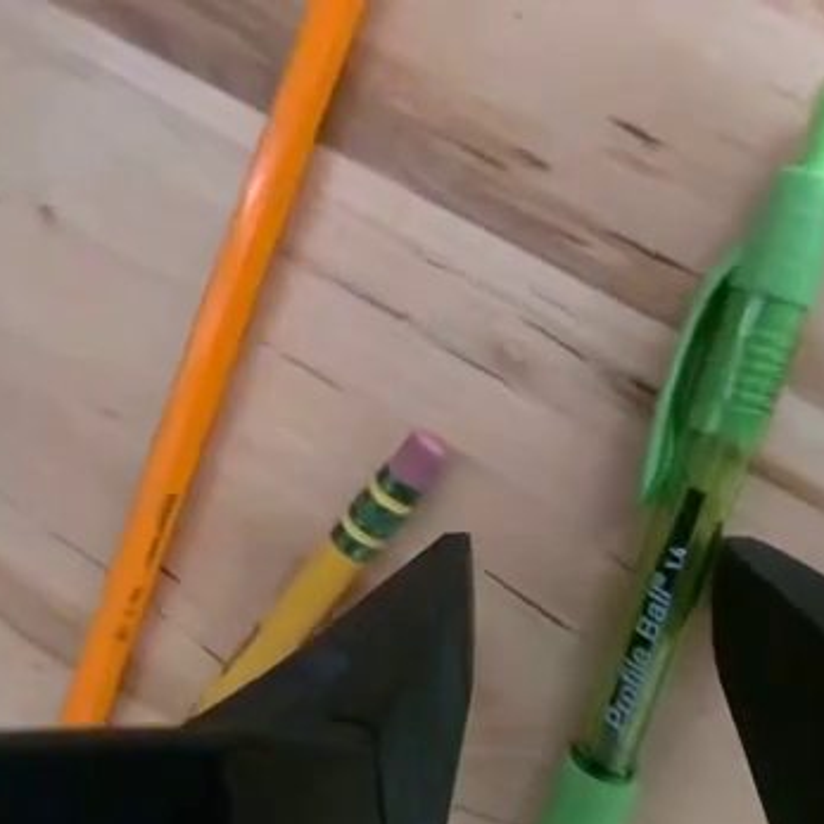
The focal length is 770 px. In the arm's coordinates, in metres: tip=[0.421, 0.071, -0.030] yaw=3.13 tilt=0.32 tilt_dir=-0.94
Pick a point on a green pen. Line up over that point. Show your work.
Green pen: pixel (706, 478)
Where the gripper would land: (592, 557)
Error right in the picture: about 0.015 m
Error up in the picture: about 0.015 m
Picture right, in the arm's axes = (cos(yaw), sin(yaw)) = (cos(3.13), sin(3.13)) = (-1.000, 0.012)
Picture up, in the arm's axes = (-sin(yaw), cos(yaw)) = (-0.012, -1.000)
Move = error right * picture right + error up * picture up = 0.015 * (-1.000, 0.012) + 0.015 * (-0.012, -1.000) = (-0.015, -0.015) m
Target = tip + move = (0.421, 0.071) + (-0.015, -0.015) = (0.406, 0.056) m
Length of the move = sqrt((-0.015)^2 + (-0.015)^2) = 0.021 m
Lined up before the move (within 0.02 m)? 0.021 >= 0.02, so no
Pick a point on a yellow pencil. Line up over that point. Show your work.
Yellow pencil: pixel (340, 559)
Where the gripper would land: (592, 557)
Error right in the picture: about -0.028 m
Error up in the picture: about 0.005 m
Picture right, in the arm's axes = (cos(yaw), sin(yaw)) = (cos(3.13), sin(3.13)) = (-1.000, 0.012)
Picture up, in the arm's axes = (-sin(yaw), cos(yaw)) = (-0.012, -1.000)
Move = error right * picture right + error up * picture up = -0.028 * (-1.000, 0.012) + 0.005 * (-0.012, -1.000) = (0.028, -0.005) m
Target = tip + move = (0.421, 0.071) + (0.028, -0.005) = (0.449, 0.066) m
Length of the move = sqrt(0.028^2 + (-0.005)^2) = 0.028 m
Lined up before the move (within 0.02 m)? 0.028 >= 0.02, so no
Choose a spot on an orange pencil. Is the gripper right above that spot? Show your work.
Orange pencil: pixel (222, 336)
Where the gripper would land: (592, 557)
Error right in the picture: about -0.041 m
Error up in the picture: about 0.032 m
Picture right, in the arm's axes = (cos(yaw), sin(yaw)) = (cos(3.13), sin(3.13)) = (-1.000, 0.012)
Picture up, in the arm's axes = (-sin(yaw), cos(yaw)) = (-0.012, -1.000)
Move = error right * picture right + error up * picture up = -0.041 * (-1.000, 0.012) + 0.032 * (-0.012, -1.000) = (0.041, -0.032) m
Target = tip + move = (0.421, 0.071) + (0.041, -0.032) = (0.462, 0.039) m
Length of the move = sqrt(0.041^2 + (-0.032)^2) = 0.052 m
Lined up (within 0.02 m)? 0.052 >= 0.02, so no
